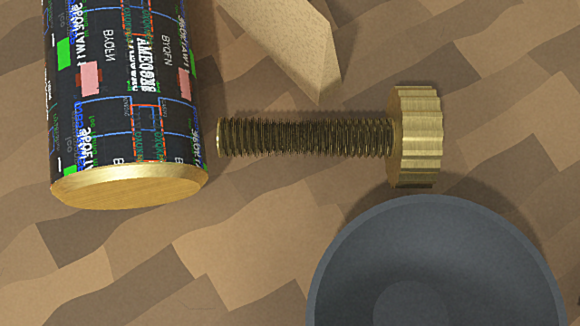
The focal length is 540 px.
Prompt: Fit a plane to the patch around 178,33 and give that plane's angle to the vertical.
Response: 26 degrees

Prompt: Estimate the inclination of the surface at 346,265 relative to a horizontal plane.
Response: 58 degrees

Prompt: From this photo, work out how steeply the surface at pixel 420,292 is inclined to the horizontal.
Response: 0 degrees

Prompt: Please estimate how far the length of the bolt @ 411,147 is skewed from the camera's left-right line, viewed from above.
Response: 0 degrees

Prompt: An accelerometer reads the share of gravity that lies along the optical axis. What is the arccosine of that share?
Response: 15 degrees

